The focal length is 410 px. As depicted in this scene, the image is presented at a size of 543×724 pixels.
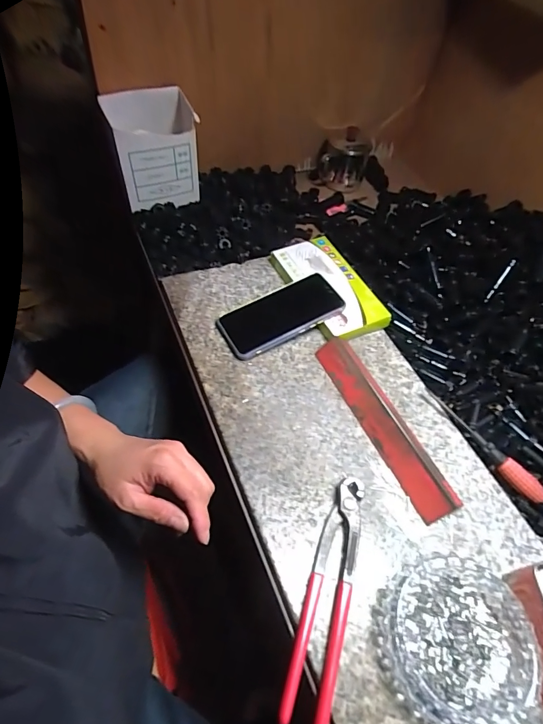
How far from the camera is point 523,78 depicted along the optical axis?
2.119ft

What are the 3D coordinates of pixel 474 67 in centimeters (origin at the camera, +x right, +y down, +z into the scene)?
(34.2, -49.6, 69.2)

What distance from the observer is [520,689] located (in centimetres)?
32.8

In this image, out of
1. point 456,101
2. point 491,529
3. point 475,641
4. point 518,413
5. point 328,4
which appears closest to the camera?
point 475,641

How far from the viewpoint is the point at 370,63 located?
78.2 centimetres

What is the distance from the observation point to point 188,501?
34.4cm

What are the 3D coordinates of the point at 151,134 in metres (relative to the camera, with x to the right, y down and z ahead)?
(-0.162, -0.308, 0.559)

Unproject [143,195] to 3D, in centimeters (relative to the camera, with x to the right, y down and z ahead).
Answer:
(-19.7, -25.6, 63.4)

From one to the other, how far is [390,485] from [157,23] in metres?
0.64

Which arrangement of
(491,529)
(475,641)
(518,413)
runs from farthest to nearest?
1. (518,413)
2. (491,529)
3. (475,641)

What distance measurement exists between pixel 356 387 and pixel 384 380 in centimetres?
5.1

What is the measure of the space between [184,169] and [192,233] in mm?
97

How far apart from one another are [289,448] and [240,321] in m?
0.18

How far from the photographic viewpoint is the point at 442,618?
0.36m

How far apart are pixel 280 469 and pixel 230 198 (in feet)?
1.58

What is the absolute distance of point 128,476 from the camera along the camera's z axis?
0.35 m

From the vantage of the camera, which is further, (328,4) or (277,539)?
(328,4)

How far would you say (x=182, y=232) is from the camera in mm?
633

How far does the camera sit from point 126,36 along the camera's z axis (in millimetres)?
533

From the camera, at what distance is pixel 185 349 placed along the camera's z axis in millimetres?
515

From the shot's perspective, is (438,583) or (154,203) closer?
(438,583)

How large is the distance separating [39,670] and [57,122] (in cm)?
105.4
